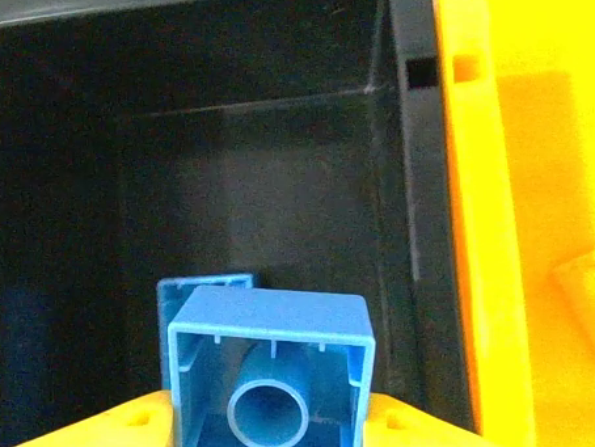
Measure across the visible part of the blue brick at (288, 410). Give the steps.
True span ~ 3.0 cm
Endpoints: (176, 410), (366, 410)
Span in pixels = 366 - 176 = 190 px
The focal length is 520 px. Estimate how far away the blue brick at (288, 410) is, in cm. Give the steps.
Depth = focal length * true span / span in pixels = 520 * 3.0 / 190 = 8.2 cm
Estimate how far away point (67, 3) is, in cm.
13.0
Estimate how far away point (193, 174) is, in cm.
19.8
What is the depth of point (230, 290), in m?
0.097
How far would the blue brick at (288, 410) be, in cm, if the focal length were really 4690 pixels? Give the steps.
Depth = focal length * true span / span in pixels = 4690 * 3.0 / 190 = 74.1 cm
